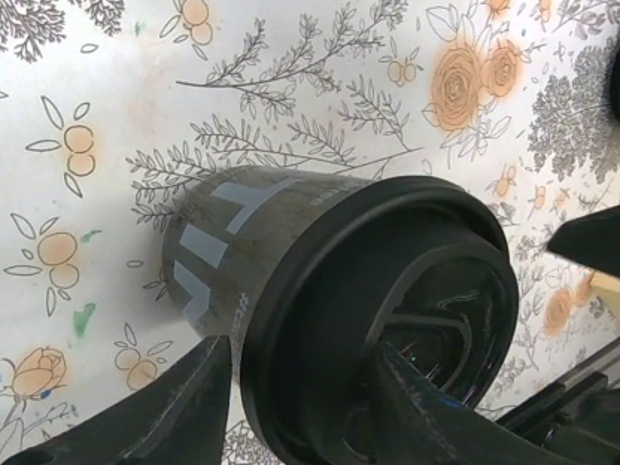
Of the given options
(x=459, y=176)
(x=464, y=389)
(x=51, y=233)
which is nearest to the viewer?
(x=464, y=389)

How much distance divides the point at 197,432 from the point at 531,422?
16.40 inches

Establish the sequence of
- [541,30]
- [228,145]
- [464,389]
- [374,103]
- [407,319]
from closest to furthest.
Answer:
[407,319] → [464,389] → [228,145] → [374,103] → [541,30]

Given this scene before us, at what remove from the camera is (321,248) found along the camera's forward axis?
0.138 metres

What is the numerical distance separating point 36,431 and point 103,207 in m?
0.083

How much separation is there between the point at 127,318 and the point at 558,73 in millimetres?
300

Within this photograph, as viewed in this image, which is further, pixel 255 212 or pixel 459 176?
pixel 459 176

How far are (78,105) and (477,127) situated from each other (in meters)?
0.218

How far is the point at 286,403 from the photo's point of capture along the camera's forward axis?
0.463 feet

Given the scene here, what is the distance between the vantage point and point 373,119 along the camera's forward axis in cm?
27.6

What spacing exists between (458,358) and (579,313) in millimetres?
355

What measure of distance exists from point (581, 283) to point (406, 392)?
409 millimetres

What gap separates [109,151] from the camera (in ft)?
0.654

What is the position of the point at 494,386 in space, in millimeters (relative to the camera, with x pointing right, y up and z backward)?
(130, -109, -406)

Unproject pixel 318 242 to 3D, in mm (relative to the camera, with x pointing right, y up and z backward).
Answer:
(2, -2, -138)

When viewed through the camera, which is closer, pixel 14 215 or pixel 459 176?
pixel 14 215

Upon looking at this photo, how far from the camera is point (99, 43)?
0.625ft

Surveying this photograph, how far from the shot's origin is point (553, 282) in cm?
42.9

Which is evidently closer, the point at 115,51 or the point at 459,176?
the point at 115,51

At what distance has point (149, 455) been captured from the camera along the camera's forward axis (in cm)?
7.3

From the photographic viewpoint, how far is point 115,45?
194 mm

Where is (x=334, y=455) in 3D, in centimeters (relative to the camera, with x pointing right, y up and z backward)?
(0.6, -5.5, -14.0)

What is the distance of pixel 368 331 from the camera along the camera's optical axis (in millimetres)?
131
